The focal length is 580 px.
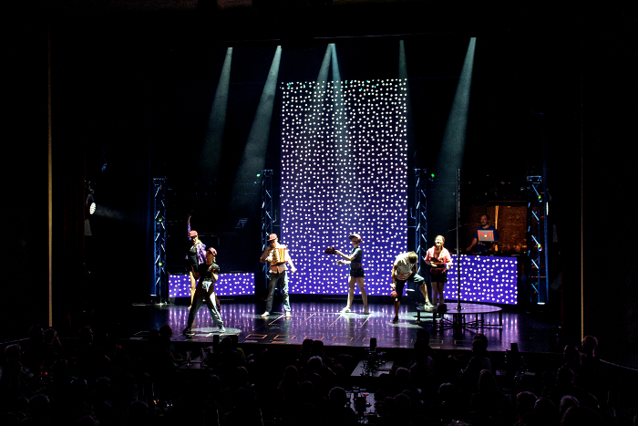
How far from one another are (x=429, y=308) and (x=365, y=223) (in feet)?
14.4

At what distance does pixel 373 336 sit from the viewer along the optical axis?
9.87 m

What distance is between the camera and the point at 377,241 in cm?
1453

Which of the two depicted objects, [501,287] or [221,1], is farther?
[501,287]

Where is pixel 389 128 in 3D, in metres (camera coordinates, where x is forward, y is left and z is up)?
(14.51, -1.78, 2.13)

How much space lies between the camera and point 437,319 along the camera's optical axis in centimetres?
1145

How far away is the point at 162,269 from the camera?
47.4ft

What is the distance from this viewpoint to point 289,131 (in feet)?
49.3

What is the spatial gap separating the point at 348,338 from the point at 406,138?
7.07 metres

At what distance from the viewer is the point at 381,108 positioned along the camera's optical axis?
47.8 ft

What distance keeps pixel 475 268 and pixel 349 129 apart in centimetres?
466

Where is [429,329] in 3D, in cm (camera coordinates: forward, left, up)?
(1071, -206, -217)

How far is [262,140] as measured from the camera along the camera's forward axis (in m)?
16.4

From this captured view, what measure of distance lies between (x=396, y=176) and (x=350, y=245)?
6.91 feet

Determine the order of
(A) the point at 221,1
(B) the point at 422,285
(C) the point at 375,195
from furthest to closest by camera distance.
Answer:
(C) the point at 375,195 → (B) the point at 422,285 → (A) the point at 221,1

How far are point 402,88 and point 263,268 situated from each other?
5.69 m

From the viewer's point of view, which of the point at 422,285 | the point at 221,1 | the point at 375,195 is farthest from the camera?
the point at 375,195

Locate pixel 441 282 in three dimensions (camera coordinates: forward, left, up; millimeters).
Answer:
(11477, -2438, -1377)

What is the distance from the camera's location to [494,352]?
339 inches

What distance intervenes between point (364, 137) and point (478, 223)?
449 cm

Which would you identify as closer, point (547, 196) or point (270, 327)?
point (270, 327)

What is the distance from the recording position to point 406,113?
46.9 ft

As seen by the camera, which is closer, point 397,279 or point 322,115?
point 397,279
